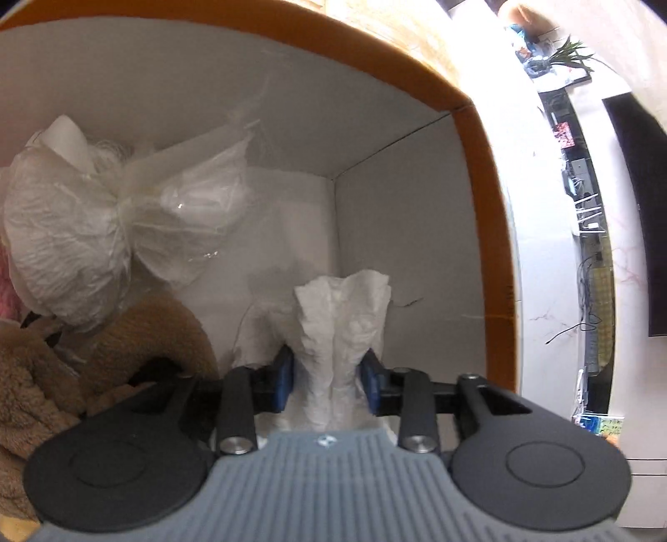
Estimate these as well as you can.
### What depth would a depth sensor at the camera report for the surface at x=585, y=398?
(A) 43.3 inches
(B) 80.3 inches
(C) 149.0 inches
A

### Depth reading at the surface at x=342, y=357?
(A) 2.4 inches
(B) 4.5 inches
B

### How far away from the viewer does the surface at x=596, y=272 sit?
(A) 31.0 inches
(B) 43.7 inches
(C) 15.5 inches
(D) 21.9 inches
B

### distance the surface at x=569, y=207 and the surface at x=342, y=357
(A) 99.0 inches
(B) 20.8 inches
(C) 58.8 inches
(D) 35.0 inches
C

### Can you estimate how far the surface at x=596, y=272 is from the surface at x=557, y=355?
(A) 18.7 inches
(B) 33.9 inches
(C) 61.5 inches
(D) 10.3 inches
A

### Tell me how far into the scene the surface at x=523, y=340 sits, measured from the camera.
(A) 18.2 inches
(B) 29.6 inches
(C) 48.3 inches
C

